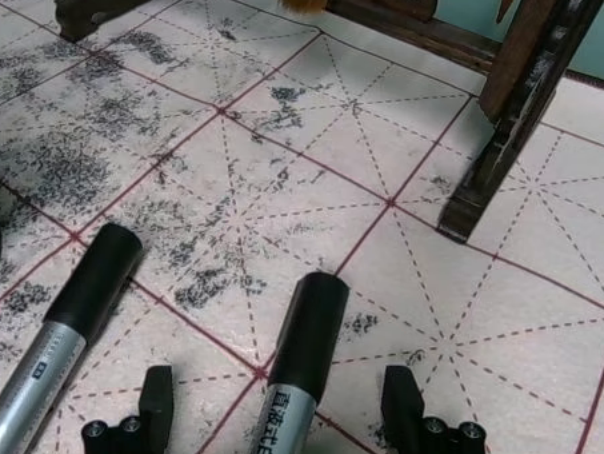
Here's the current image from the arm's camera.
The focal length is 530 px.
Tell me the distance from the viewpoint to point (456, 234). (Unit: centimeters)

22.9 centimeters

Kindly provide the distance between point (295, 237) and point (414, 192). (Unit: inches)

2.4 inches

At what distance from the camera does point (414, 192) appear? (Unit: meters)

0.248 meters

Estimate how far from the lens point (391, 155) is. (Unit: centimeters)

26.2 centimeters

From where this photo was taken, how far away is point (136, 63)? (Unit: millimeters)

295 millimeters

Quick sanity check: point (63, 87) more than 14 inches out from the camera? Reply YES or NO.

NO

